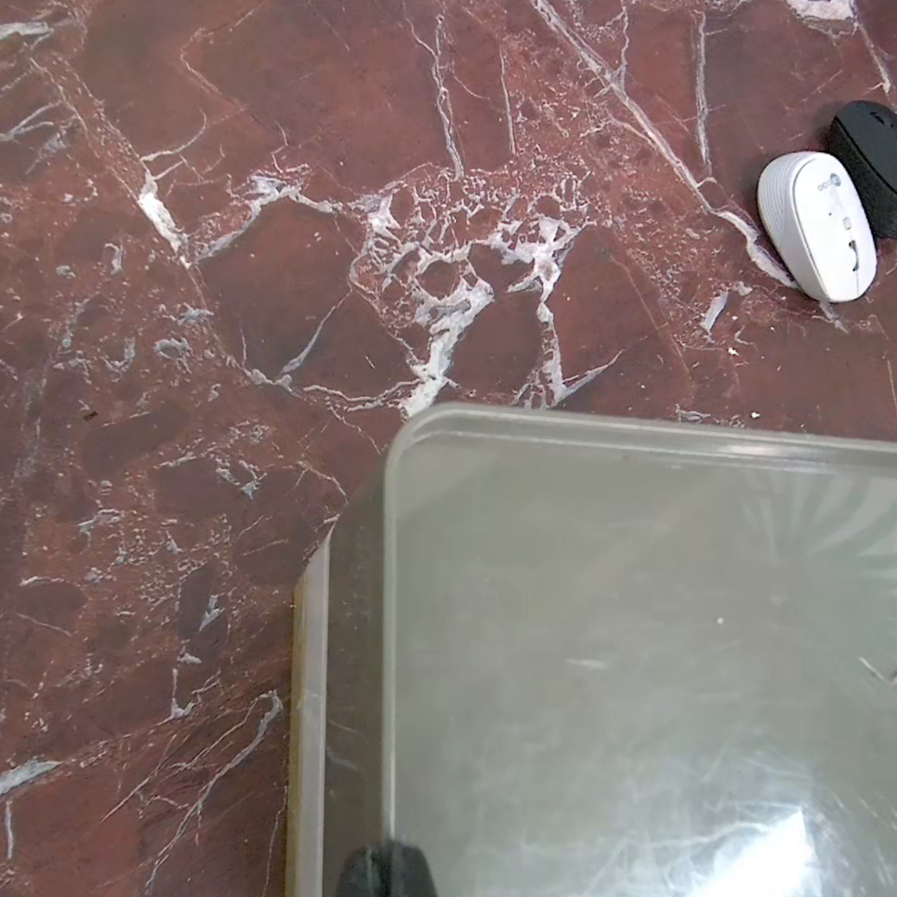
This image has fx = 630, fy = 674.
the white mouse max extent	9.7 centimetres
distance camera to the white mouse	39.3 centimetres
